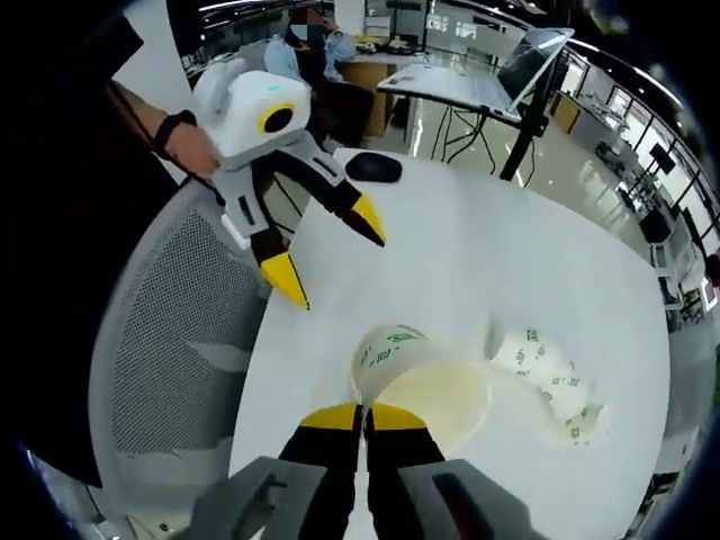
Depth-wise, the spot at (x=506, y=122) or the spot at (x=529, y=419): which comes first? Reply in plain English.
Comparing the spot at (x=506, y=122) and the spot at (x=529, y=419), the smaller distance from the camera belongs to the spot at (x=529, y=419).
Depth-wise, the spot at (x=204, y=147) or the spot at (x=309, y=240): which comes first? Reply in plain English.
Comparing the spot at (x=204, y=147) and the spot at (x=309, y=240), the smaller distance from the camera belongs to the spot at (x=204, y=147).
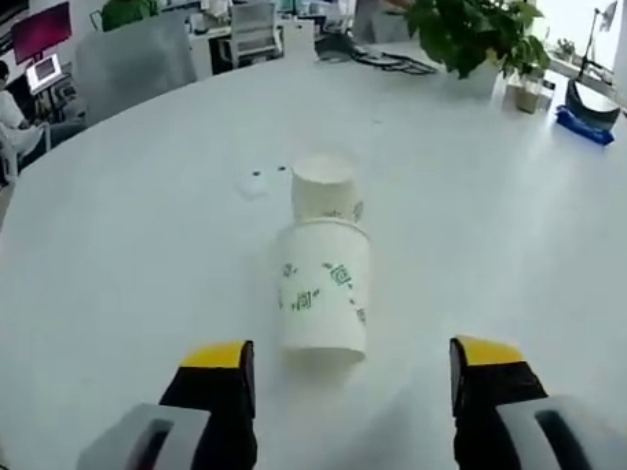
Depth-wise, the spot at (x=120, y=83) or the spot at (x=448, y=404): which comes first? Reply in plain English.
Comparing the spot at (x=120, y=83) and the spot at (x=448, y=404), the smaller distance from the camera belongs to the spot at (x=448, y=404).
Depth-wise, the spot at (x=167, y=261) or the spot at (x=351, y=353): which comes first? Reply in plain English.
Comparing the spot at (x=167, y=261) and the spot at (x=351, y=353), the smaller distance from the camera belongs to the spot at (x=351, y=353).
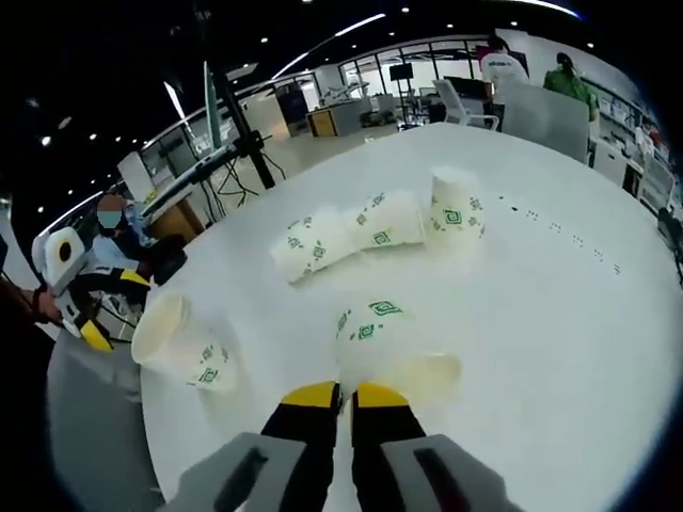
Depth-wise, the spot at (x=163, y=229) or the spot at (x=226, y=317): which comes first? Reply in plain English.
Comparing the spot at (x=163, y=229) and the spot at (x=226, y=317), the smaller distance from the camera belongs to the spot at (x=226, y=317).
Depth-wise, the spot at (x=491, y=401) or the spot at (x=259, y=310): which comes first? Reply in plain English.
Comparing the spot at (x=491, y=401) and the spot at (x=259, y=310), the smaller distance from the camera belongs to the spot at (x=491, y=401).
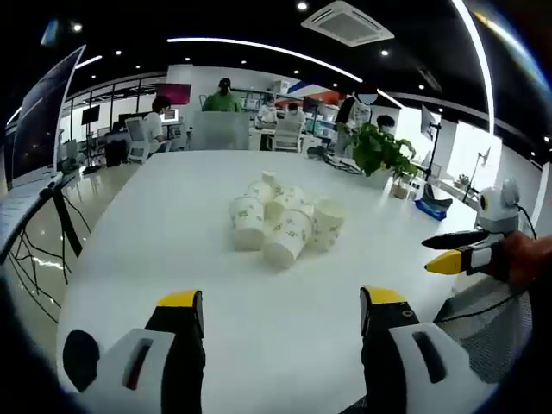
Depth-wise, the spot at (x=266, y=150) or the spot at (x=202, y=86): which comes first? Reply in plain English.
Comparing the spot at (x=266, y=150) and the spot at (x=202, y=86), the smaller distance from the camera belongs to the spot at (x=266, y=150).
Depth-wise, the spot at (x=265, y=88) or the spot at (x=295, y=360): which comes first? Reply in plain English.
Comparing the spot at (x=265, y=88) and the spot at (x=295, y=360), the smaller distance from the camera belongs to the spot at (x=295, y=360).
